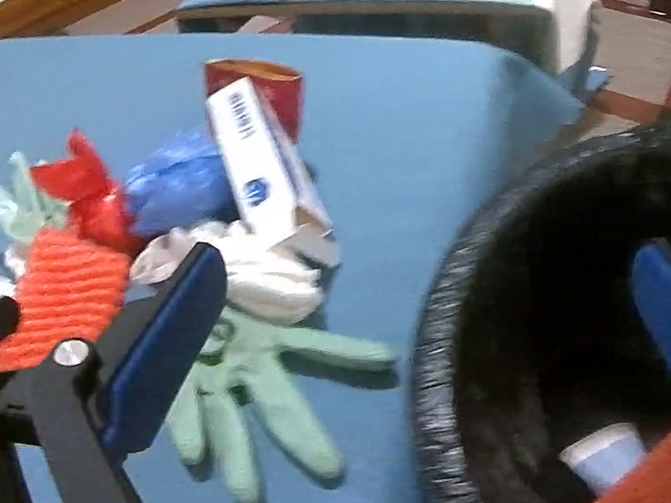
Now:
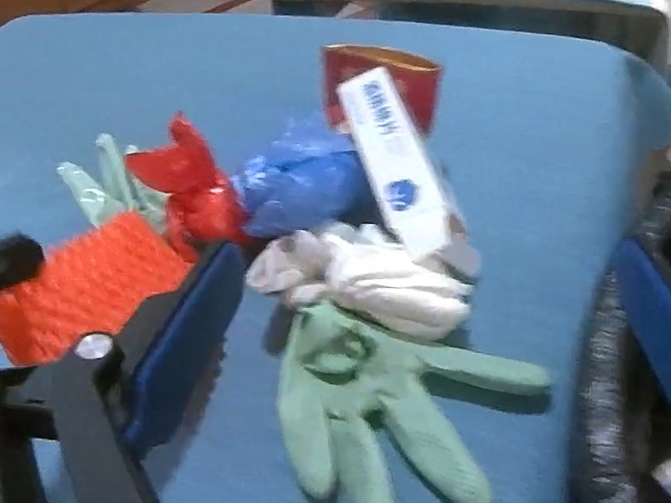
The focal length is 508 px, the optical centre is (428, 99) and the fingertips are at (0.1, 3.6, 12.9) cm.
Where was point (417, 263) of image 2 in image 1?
[270, 252]
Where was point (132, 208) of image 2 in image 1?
[42, 218]
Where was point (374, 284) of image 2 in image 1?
[231, 271]
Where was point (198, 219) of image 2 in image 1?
[94, 224]
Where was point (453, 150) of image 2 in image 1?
[323, 152]
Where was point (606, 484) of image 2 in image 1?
[435, 451]
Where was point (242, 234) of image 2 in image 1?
[128, 235]
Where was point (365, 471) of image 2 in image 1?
[230, 440]
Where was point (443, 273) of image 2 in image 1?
[296, 261]
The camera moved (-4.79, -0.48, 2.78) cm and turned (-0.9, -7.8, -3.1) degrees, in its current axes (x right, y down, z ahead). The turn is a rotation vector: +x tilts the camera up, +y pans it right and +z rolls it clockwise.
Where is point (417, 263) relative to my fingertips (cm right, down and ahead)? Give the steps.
Same point in image 1: (270, 252)
Lens distortion: too large to triangulate
Depth by eye ≈ 22.9 cm
Right of the camera ≈ -0.6 cm
Down from the camera ≈ 7.7 cm
From the fingertips = (right, down, depth) - fingertips = (-0.6, 7.7, 22.9) - (0.1, 3.6, 12.9) = (-0.7, 4.1, 10.0) cm
If I closed now, would that point be between the fingertips? no
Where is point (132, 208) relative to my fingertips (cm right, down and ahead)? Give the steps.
Same point in image 1: (42, 218)
Lens distortion: too large to triangulate
Depth by eye ≈ 27.6 cm
Right of the camera ≈ -18.8 cm
Down from the camera ≈ 6.9 cm
From the fingertips = (right, down, depth) - fingertips = (-18.8, 6.9, 27.6) - (0.1, 3.6, 12.9) = (-18.9, 3.3, 14.7) cm
If I closed now, would that point be between the fingertips? no
